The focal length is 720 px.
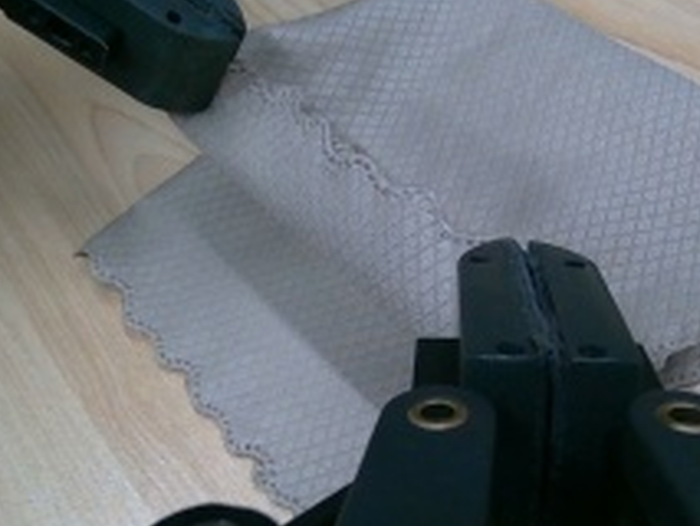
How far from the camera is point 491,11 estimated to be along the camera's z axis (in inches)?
7.12

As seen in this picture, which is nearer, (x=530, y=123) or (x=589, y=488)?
(x=589, y=488)

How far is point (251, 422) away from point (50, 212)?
0.307 feet

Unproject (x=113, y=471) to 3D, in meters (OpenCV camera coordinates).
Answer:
(-0.048, 0.044, 0.157)

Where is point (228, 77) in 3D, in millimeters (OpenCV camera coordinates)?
(-24, -38, 152)

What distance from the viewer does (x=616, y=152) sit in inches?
5.83

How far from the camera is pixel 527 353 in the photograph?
7.4 centimetres

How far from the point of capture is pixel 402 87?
6.70 inches

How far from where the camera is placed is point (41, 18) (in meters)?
0.139

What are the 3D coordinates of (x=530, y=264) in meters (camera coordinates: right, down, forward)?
(0.026, 0.000, 0.098)

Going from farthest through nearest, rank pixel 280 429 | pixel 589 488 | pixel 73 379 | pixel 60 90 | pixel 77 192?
pixel 60 90
pixel 77 192
pixel 73 379
pixel 280 429
pixel 589 488

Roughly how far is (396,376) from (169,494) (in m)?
0.052

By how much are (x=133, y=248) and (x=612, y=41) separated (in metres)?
0.130

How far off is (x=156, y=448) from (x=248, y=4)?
0.145 m

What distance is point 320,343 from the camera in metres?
0.157

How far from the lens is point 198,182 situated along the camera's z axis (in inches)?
7.69

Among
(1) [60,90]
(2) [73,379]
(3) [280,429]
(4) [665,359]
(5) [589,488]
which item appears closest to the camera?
(5) [589,488]

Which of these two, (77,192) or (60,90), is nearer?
(77,192)

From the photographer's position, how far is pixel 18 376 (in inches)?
7.03

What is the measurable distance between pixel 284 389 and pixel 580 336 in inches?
3.44

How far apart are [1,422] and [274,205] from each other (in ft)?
0.284

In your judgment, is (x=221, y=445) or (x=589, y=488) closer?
(x=589, y=488)

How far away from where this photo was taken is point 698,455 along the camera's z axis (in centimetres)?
6.0
